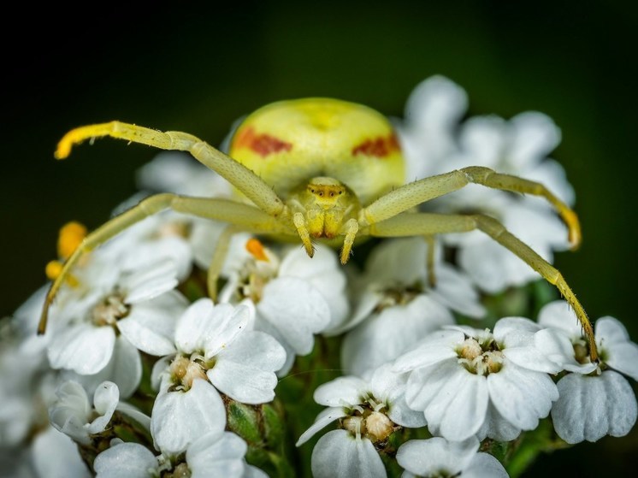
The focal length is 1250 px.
The estimated length of the spider at (316, 188) is 0.018 m.
The photo places the spider at (316, 188) at a depth of 0.041 m.
